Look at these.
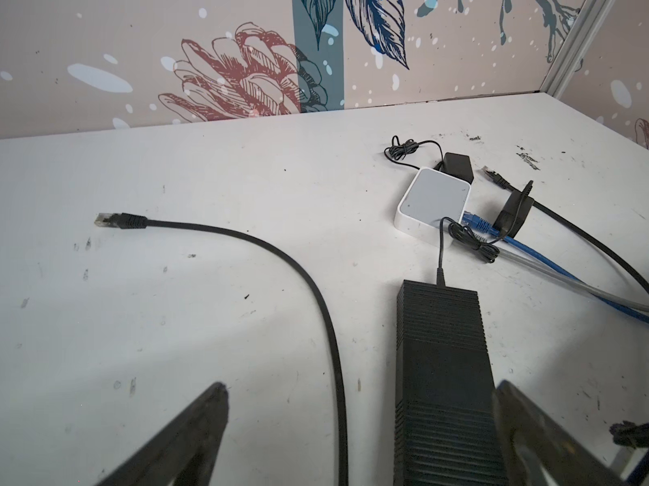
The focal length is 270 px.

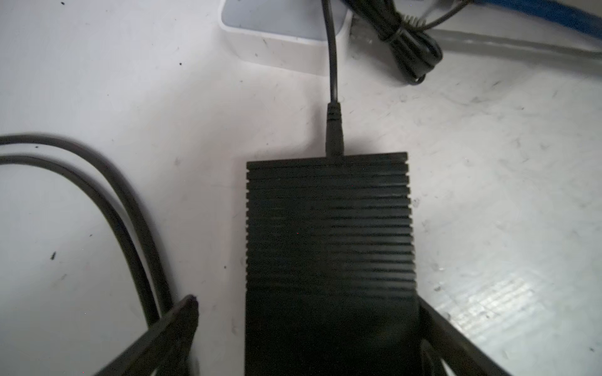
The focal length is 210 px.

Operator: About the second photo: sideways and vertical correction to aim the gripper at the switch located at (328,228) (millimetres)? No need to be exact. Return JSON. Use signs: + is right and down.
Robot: {"right_mm": 12, "down_mm": -37}
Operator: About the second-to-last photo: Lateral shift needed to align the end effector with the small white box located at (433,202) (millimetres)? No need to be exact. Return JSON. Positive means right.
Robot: {"right_mm": 91}
